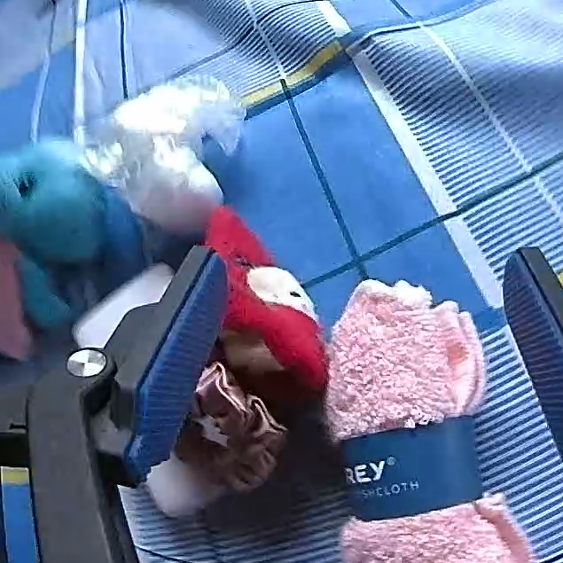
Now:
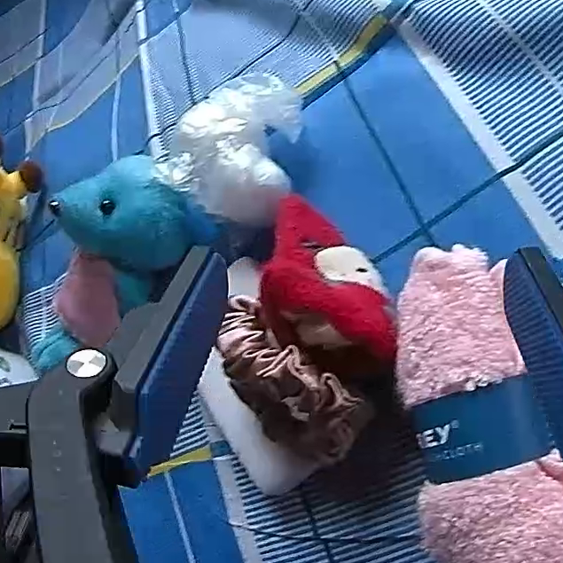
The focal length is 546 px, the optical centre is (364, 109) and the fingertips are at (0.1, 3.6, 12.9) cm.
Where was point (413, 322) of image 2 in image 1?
[352, 353]
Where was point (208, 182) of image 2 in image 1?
[139, 179]
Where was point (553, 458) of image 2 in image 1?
[489, 502]
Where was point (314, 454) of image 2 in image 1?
[226, 479]
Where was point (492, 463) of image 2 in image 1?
[428, 503]
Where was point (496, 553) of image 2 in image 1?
out of view
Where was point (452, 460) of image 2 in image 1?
[386, 497]
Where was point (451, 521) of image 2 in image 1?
[381, 559]
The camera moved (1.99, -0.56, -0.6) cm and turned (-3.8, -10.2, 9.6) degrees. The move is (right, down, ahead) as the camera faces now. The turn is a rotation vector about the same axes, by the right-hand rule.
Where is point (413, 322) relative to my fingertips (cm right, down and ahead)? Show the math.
In image 1: (352, 353)
Lens distortion: significant, but it mostly cancels in the depth
Corrected for the turn = (352, 353) rotated by (3.8, 10.2, -9.6) degrees = (486, 305)
Parallax in x = 486 - 413 = 73 px
Pixels from centre = 486 - 364 = 122 px
Depth = (focal length * move right - pixels from centre * move ahead) / parallax = (546 * 1.99 - 122 * (-0.6)) / 73 = (1086.54 - (-73.2)) / 73 = 1159.74 / 73 = 15.9 cm
Right of the camera ≈ 1.5 cm
Down from the camera ≈ 6.6 cm
From the fingertips = (right, down, depth) - fingertips = (1.5, 6.6, 15.9) - (0.1, 3.6, 12.9) = (1.4, 3.0, 3.0) cm
Between the fingers? no
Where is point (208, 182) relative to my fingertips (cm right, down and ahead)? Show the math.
In image 1: (139, 179)
Lens distortion: too large to triangulate
Estimated depth ≈ 24.2 cm
Right of the camera ≈ -7.2 cm
Down from the camera ≈ 3.3 cm
From the fingertips = (right, down, depth) - fingertips = (-7.2, 3.3, 24.2) - (0.1, 3.6, 12.9) = (-7.3, -0.3, 11.3) cm
Between the fingers? no
